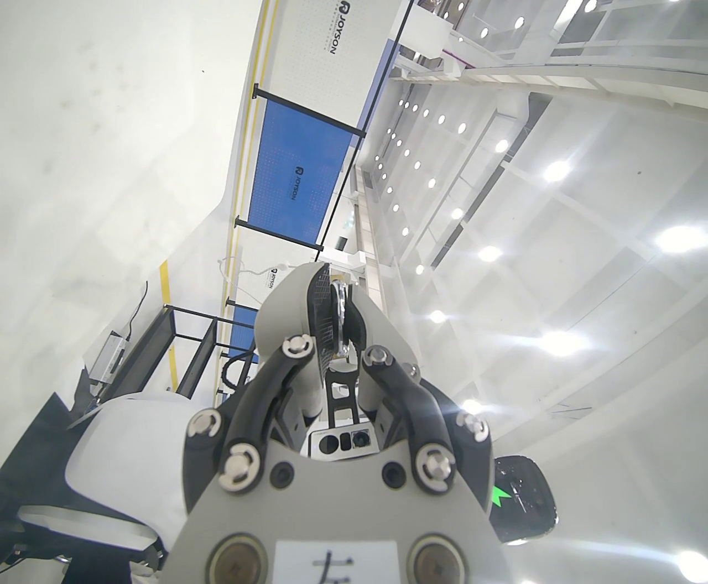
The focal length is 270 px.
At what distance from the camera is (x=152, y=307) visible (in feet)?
6.76

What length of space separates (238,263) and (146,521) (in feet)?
14.00

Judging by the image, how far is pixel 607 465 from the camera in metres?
4.34

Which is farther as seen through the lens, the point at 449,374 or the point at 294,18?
the point at 449,374

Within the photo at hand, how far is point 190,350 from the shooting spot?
336.9cm

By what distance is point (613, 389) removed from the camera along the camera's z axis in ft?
15.08

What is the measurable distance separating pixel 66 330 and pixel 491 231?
9008 millimetres

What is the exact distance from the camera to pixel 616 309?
16.301ft

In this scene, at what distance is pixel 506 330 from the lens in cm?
668.9

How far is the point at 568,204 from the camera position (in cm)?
615.4

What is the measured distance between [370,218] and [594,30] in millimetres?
8486

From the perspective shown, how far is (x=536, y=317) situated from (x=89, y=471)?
7663 mm

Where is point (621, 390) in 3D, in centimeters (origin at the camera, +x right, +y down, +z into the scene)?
(511.9, 176.4, 448.9)

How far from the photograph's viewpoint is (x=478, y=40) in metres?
8.56

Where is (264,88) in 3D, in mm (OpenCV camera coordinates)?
(-820, -2114, 2613)

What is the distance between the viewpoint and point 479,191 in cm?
832.1

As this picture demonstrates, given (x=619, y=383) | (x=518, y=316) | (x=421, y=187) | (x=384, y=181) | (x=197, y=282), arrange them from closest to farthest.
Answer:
(x=197, y=282) < (x=619, y=383) < (x=518, y=316) < (x=421, y=187) < (x=384, y=181)

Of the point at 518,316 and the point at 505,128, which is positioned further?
the point at 505,128

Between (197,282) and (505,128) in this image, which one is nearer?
(197,282)

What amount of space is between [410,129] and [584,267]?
922.6 centimetres

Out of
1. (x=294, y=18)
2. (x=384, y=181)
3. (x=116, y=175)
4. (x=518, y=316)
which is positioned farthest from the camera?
(x=384, y=181)

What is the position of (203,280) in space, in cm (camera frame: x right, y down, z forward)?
(-173.4, -18.4, 323.6)

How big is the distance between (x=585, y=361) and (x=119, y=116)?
7334 mm
